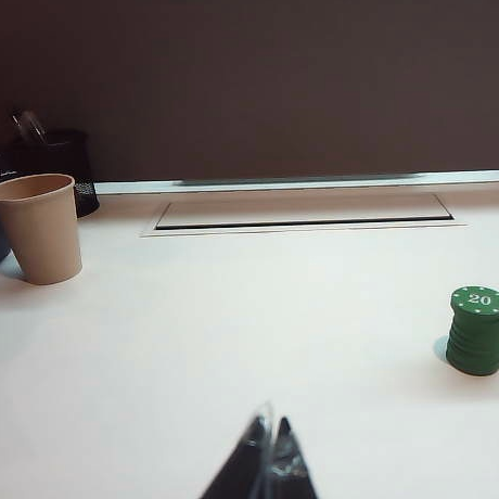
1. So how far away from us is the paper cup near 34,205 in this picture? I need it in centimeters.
Depth: 43.2 cm.
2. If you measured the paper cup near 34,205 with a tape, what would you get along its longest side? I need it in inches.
Approximately 4.2 in.
